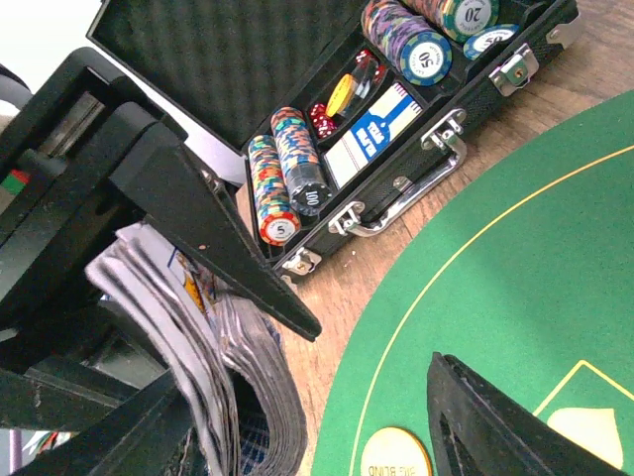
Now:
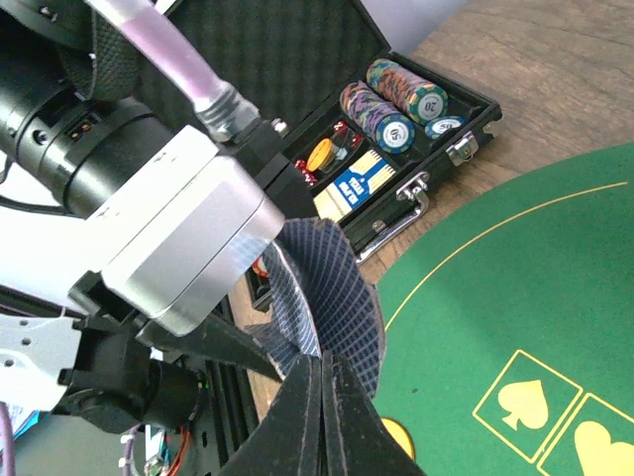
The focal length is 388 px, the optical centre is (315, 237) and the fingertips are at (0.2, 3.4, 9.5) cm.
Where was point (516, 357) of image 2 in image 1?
[578, 371]
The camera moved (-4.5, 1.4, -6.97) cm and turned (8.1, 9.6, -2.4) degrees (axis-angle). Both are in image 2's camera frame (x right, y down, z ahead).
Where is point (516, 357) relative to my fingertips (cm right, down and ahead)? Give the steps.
Same point in image 1: (578, 371)
Lens distortion: small
With the camera's turn undone = (578, 371) rotated by (-8.1, -9.6, 2.4) degrees = (498, 429)
Shift in y = 429 − 357 = 72 px
Pixels from centre = 429 − 237 = 192 px
Depth = (focal length × move down − pixels from centre × move ahead) ÷ shift = (388 × 1.4 − 192 × (-6.97)) ÷ 72 = (543.2 − (-1338.24)) ÷ 72 = 1881.44 ÷ 72 = 26.1 cm
Right of the camera ≈ 13.7 cm
Down from the camera ≈ 8.1 cm
Offset = (right, down, depth) − fingertips = (13.7, 8.1, 26.1) − (0.2, 3.4, 9.5) = (13.5, 4.7, 16.6) cm
Would the fingertips close on that exact spot? no
